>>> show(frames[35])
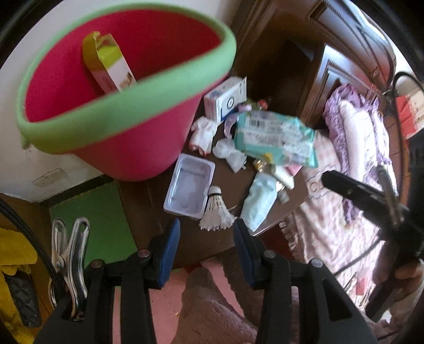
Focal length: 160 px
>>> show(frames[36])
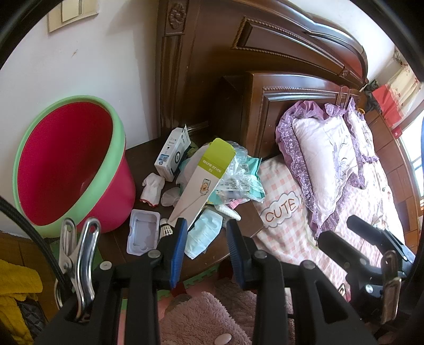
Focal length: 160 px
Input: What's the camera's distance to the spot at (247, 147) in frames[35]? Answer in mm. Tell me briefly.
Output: Looks like 338 millimeters.
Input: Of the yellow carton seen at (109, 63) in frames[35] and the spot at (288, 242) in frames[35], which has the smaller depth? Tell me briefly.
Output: The yellow carton seen at (109, 63) in frames[35] is in front.
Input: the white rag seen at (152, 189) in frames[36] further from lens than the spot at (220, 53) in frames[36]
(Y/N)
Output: Y.
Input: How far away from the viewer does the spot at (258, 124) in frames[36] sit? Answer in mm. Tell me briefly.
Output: I'd say 385 millimeters.
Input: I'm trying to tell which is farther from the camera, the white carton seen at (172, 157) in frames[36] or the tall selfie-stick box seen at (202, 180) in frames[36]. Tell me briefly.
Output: My answer is the white carton.
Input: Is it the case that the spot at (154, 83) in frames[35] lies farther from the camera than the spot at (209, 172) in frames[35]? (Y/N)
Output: N.
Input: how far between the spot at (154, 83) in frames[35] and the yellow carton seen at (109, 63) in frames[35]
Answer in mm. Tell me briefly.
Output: Roughly 180 millimeters.
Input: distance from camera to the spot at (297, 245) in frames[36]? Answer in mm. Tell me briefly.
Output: The depth is 453 millimeters.
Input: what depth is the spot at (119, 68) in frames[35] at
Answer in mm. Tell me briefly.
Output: 172 millimeters from the camera.
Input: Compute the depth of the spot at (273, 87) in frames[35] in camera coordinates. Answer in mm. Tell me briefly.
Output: 382 millimeters or so.
